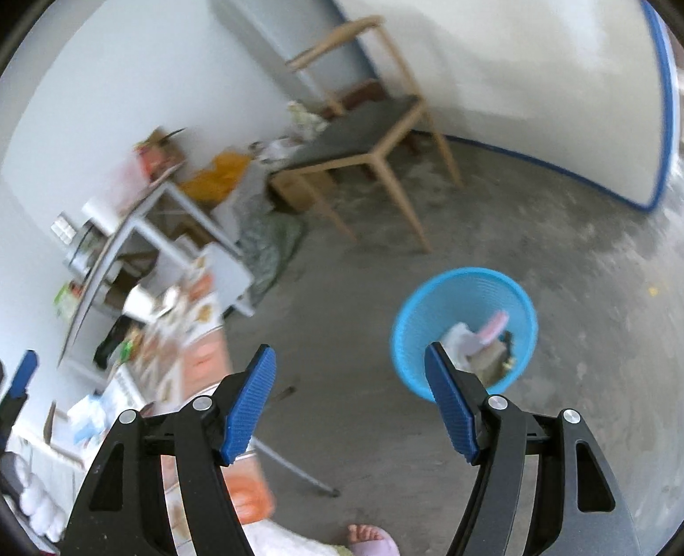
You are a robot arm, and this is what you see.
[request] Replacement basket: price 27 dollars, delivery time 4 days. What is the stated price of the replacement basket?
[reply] 27 dollars
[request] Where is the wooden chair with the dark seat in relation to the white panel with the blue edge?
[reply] The wooden chair stands next to the white panel with the blue edge.
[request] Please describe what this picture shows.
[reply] The picture shows a tilted view of a cluttered room with a grey concrete floor, a blue basket holding a few items, a wooden chair, and a table and shelf covered with assorted objects, with black and blue gripper fingers in the foreground.
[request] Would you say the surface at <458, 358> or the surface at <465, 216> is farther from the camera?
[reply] The surface at <465, 216>.
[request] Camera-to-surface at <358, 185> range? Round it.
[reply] Approx. 136 cm.
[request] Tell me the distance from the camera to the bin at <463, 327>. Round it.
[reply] Approx. 55 cm.
